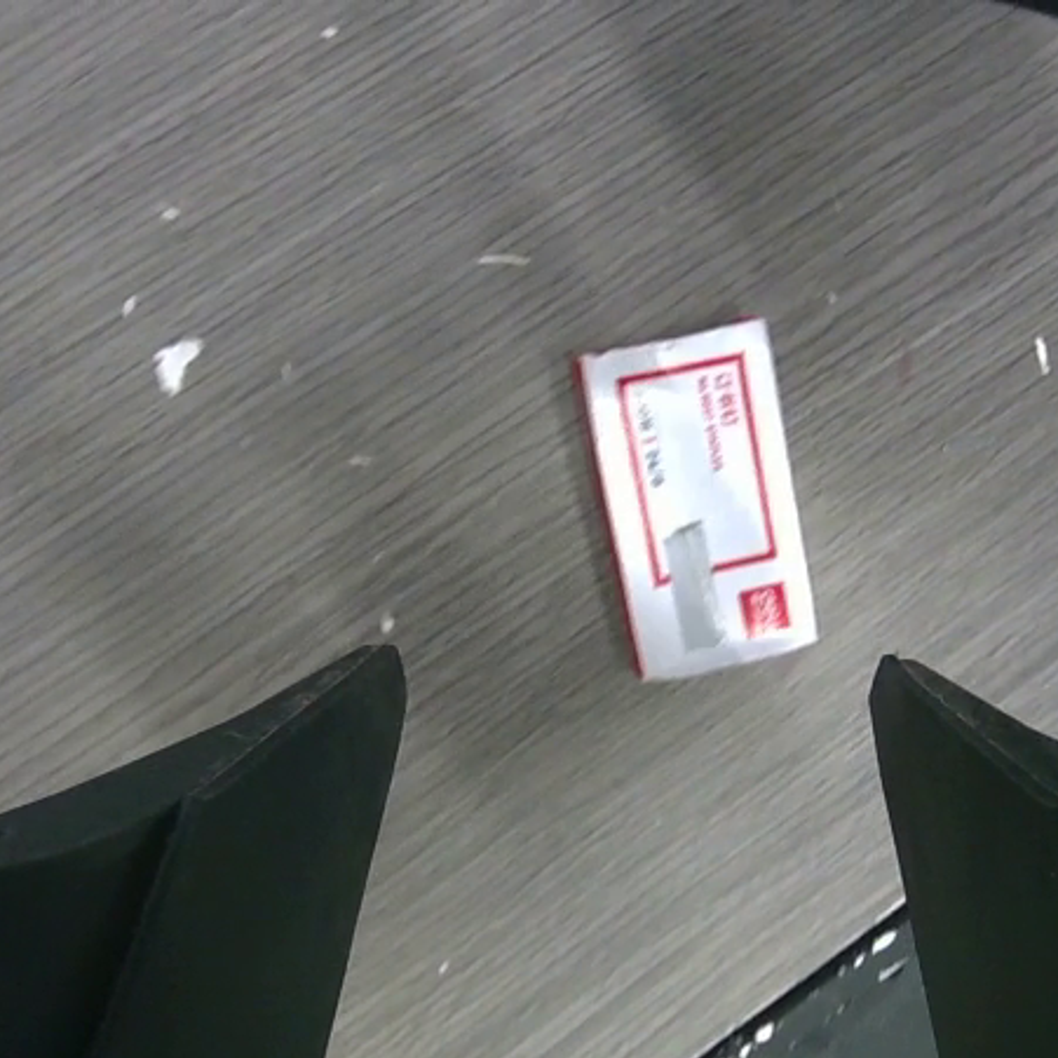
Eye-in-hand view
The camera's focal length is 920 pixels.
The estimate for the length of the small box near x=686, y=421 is 6.7 cm.
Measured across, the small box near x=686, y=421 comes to 3.8 cm.
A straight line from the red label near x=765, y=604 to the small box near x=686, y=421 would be 4.2 cm long.
